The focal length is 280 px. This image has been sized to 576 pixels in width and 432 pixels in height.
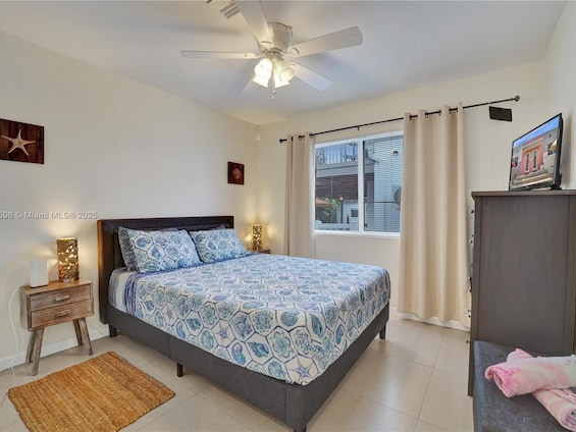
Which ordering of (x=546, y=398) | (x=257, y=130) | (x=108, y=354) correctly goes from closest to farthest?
1. (x=546, y=398)
2. (x=108, y=354)
3. (x=257, y=130)

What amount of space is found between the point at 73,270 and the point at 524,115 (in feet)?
14.2

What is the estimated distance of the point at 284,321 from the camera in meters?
1.48

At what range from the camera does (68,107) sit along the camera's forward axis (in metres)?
2.52

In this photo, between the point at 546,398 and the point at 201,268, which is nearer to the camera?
the point at 546,398

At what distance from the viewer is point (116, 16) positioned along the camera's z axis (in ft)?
6.48

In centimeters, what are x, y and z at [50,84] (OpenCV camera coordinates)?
(-204, -113, 241)

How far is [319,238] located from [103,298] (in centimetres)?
259

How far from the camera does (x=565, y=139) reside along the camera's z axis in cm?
176

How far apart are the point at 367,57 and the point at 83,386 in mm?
3429

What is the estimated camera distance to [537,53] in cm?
237

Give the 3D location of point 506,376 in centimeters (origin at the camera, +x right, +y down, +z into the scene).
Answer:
(90, 66, 113)

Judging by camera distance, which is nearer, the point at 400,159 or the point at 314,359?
the point at 314,359

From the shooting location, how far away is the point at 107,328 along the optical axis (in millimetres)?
2791

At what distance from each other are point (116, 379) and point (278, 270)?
57.7 inches

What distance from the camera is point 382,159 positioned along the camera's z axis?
137 inches

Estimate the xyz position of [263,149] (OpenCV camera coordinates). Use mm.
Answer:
(-390, -1072, 4449)

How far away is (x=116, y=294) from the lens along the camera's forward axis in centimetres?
256

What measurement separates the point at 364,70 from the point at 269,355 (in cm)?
264

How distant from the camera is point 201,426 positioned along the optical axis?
1614 mm

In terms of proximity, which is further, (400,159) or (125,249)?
(400,159)

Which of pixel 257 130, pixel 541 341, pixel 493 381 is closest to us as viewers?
pixel 493 381

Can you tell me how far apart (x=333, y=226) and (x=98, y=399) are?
3.00m
